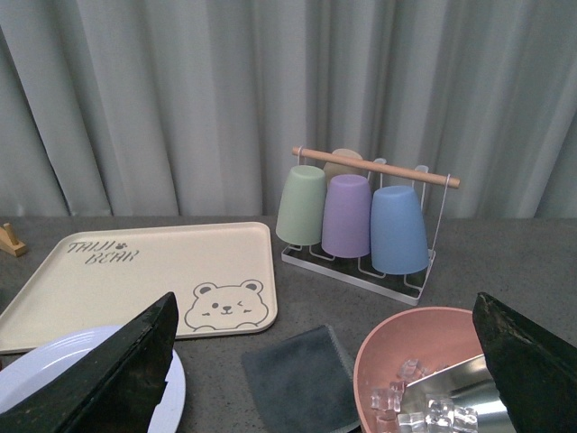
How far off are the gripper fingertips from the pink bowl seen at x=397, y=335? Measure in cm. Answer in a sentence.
The pink bowl seen at x=397, y=335 sits 30.2 centimetres from the gripper's fingertips.
